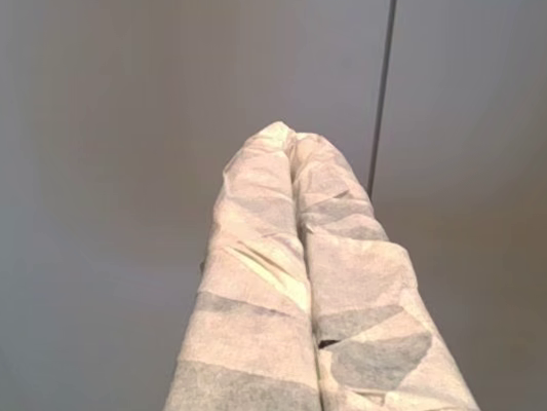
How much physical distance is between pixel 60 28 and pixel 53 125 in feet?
0.317

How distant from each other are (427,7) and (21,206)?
0.411 metres

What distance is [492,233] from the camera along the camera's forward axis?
2.031 ft

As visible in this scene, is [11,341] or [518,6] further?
[11,341]

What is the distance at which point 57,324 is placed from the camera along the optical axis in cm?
75.4

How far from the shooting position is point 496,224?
0.611 meters

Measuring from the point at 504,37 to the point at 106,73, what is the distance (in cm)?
30.2

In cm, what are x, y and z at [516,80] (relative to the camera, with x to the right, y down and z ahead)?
(18.2, -9.4, 50.9)

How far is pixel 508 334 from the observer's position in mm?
715

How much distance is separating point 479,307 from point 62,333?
18.26 inches

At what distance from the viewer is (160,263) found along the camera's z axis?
67.0 centimetres

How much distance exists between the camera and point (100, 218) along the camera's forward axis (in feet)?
2.077

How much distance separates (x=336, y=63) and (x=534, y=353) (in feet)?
1.377

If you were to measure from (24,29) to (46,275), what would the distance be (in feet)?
0.969

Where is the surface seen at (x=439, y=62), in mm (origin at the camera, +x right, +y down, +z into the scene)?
(123, -107, 502)

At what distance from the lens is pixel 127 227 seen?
63.9 centimetres

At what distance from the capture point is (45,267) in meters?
0.689

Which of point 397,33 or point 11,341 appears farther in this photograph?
point 11,341

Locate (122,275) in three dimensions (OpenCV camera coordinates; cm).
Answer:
(-15.8, 7.3, 68.7)

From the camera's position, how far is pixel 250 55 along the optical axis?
505 mm

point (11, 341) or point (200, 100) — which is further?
point (11, 341)
